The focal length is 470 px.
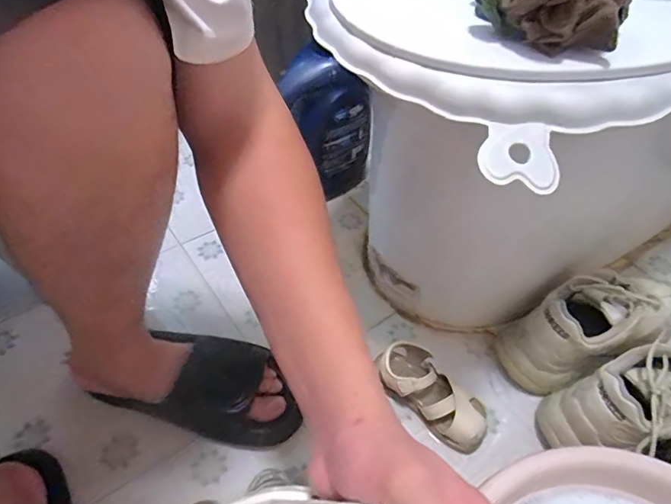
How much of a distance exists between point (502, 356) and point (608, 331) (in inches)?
5.23

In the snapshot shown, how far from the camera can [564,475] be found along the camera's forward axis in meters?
0.46

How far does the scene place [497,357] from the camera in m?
0.64

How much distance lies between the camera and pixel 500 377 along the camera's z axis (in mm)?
641

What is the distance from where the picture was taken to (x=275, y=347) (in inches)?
12.54

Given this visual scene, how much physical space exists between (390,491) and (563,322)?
0.42 metres

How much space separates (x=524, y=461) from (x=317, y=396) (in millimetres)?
293

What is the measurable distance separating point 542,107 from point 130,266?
0.34 m

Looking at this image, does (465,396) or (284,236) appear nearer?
(284,236)

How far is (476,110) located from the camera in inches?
13.61

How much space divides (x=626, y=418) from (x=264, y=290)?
426 mm

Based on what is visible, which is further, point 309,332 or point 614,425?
point 614,425

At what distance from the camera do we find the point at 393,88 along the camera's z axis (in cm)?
36.4

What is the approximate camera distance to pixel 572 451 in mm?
459

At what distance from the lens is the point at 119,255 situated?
0.36m

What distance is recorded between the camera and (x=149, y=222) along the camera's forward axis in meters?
0.34

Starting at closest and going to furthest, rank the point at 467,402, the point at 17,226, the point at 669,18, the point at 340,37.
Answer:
the point at 17,226 → the point at 340,37 → the point at 467,402 → the point at 669,18

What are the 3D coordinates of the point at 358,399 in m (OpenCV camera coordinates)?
(0.014, 0.087, 0.280)

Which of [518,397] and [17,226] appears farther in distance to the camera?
[518,397]

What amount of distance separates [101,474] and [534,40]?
0.61 metres

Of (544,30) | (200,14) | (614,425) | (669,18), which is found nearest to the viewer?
(200,14)

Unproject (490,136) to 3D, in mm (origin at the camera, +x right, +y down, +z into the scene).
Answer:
(113, -85, 341)

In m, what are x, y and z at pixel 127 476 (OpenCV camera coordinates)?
(-0.234, 0.252, 0.541)
